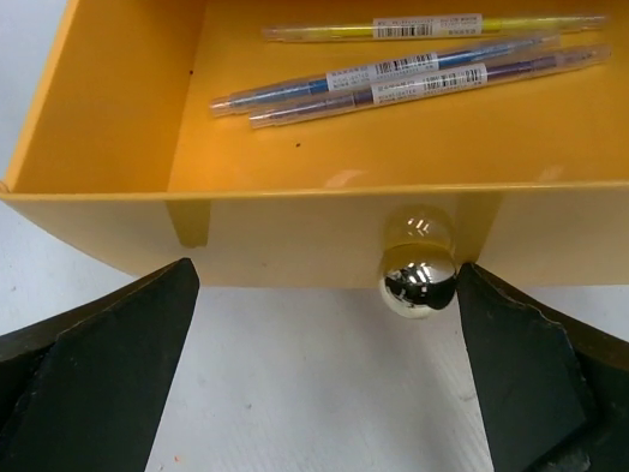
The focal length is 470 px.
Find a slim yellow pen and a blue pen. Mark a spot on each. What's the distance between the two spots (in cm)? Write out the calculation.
Slim yellow pen: pixel (471, 23), depth ~ 21.7 cm
Blue pen: pixel (346, 79), depth ~ 21.2 cm
Offset across the image ~ 6.5 cm
Depth offset = 21.7 - 21.2 = 0.5 cm
Distance = sqrt(offset across the image**2 + depth offset**2) = sqrt(6.5**2 + 0.5**2) = 6.5 cm
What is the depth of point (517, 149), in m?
0.195
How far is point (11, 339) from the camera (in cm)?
8.5
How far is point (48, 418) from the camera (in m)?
0.077
